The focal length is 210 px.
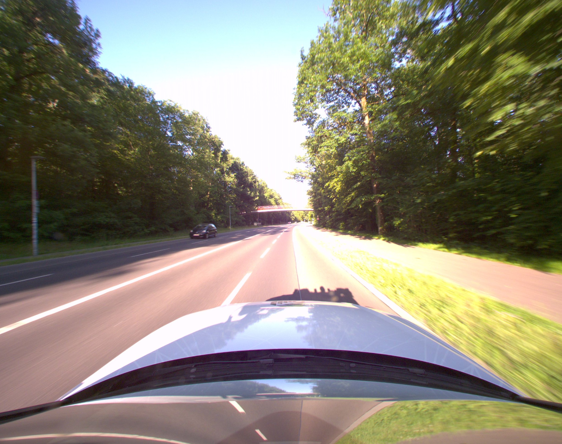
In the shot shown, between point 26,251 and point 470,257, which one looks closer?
point 470,257

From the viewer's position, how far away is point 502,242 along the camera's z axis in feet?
28.0

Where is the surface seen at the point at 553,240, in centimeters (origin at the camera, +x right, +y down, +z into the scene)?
(868, 63, 681)

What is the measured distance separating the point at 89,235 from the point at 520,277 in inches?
968

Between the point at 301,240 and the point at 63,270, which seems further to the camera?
the point at 301,240

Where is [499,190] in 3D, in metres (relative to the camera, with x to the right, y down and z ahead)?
(9.49, -1.30, 9.29)

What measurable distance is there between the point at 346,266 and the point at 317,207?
38602mm

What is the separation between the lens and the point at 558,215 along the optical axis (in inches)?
265

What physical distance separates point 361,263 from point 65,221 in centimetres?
2135

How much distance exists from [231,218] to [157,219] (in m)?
28.7

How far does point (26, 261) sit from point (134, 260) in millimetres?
4300

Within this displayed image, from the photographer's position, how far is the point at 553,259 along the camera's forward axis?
618 cm

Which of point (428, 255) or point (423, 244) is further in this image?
point (423, 244)

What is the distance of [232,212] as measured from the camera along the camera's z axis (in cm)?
5282

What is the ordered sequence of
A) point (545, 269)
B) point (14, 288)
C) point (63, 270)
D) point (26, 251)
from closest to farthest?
point (14, 288), point (545, 269), point (63, 270), point (26, 251)

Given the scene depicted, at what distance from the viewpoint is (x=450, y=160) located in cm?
1003

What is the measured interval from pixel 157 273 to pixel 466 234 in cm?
1428

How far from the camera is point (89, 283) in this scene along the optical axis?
17.3ft

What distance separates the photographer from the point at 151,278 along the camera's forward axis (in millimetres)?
5674

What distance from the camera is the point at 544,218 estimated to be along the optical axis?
7795 mm

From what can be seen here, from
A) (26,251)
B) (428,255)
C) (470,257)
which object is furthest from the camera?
(26,251)

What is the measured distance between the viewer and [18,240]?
12.5m

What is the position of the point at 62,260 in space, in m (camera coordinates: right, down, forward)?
(-8.91, 1.58, 8.40)
